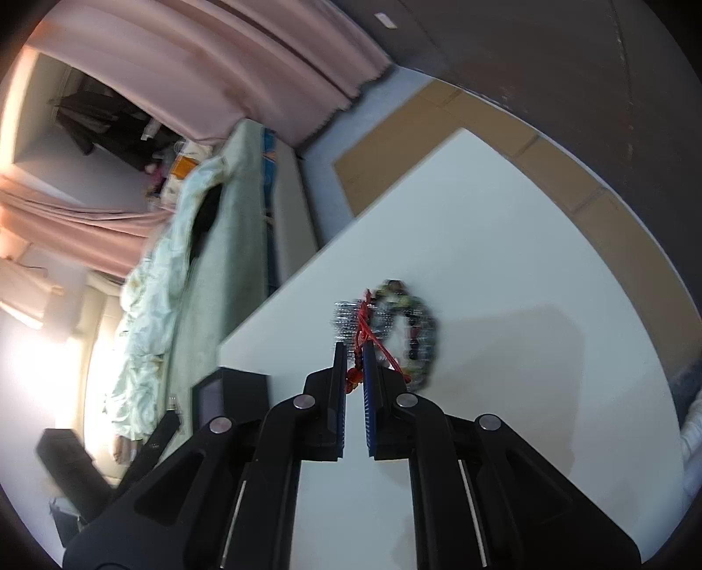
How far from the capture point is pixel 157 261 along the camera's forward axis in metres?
1.090

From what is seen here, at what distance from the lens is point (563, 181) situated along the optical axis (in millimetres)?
498

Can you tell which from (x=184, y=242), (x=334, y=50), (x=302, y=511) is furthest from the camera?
(x=334, y=50)

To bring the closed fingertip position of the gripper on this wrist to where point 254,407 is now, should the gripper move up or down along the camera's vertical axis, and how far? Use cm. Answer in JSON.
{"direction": "down", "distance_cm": 9.3}

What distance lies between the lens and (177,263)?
690 mm

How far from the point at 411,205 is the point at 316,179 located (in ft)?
4.019

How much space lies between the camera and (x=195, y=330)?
52.6 centimetres

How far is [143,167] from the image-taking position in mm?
1614

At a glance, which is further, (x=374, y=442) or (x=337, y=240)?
(x=337, y=240)

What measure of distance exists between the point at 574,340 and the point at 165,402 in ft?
2.793

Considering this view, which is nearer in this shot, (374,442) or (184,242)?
(374,442)

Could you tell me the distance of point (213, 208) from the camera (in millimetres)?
731

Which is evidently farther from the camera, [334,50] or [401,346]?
[334,50]

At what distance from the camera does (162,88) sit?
86.3 cm

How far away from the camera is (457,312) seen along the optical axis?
0.163 meters

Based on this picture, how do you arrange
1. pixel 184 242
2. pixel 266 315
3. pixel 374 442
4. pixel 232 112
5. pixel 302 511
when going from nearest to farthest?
1. pixel 374 442
2. pixel 302 511
3. pixel 266 315
4. pixel 184 242
5. pixel 232 112

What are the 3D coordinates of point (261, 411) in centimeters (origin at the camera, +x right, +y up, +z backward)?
(-9.4, -13.4, -24.6)

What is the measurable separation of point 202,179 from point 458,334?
859mm

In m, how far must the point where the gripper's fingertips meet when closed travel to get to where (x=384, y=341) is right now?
0.069

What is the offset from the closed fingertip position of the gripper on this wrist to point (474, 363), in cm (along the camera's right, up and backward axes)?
(7.2, -1.2, -1.5)

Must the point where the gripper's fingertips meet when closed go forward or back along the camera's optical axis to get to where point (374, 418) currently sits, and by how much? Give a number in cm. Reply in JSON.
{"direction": "back", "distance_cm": 5.3}

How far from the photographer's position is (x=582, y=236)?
114 millimetres

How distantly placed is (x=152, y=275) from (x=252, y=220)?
845mm

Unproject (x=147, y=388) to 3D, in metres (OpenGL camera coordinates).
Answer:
(-0.777, -0.408, -0.750)

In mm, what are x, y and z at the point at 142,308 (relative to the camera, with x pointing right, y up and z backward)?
(-1076, -139, -1077)

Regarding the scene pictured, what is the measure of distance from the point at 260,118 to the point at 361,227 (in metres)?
1.463

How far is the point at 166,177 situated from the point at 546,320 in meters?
2.586
